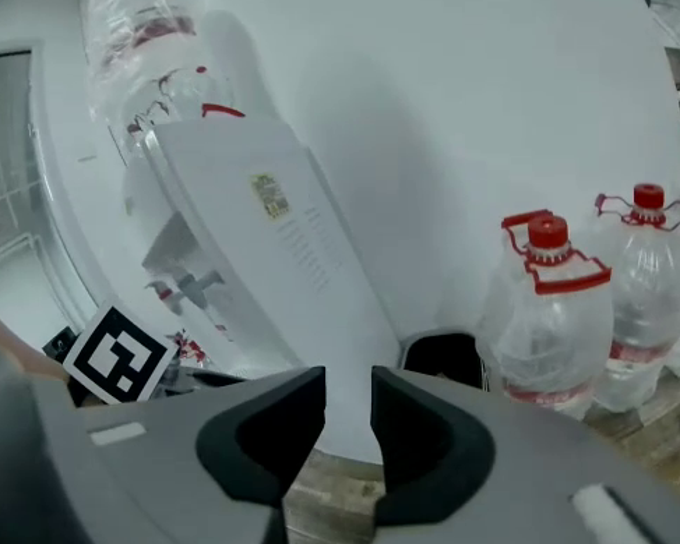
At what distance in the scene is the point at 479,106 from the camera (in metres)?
0.26

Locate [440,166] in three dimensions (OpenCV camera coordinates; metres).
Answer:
(0.184, -0.195, 0.340)

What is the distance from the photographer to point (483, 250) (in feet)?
1.30

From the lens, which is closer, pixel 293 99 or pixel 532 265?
pixel 532 265

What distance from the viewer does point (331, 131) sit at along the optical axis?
36.0 cm

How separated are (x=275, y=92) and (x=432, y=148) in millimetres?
326

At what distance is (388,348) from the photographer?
19.90 inches

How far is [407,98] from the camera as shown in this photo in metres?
0.29

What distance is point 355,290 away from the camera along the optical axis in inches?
16.96

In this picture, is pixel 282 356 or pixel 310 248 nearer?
pixel 282 356

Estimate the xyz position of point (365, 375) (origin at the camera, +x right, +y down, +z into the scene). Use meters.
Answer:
(0.046, 0.200, 0.381)

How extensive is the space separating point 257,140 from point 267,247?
0.18 meters

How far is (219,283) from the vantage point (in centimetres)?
29.2

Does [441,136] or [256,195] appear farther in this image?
[441,136]

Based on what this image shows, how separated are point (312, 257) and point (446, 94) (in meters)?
0.36

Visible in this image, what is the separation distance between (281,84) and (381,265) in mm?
448

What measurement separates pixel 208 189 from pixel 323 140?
263mm

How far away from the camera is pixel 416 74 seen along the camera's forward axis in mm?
263

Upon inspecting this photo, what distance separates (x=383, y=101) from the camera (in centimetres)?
30.3

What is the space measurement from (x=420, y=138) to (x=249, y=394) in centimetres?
42.0

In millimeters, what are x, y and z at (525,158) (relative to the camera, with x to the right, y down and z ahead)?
(339, -210, 277)
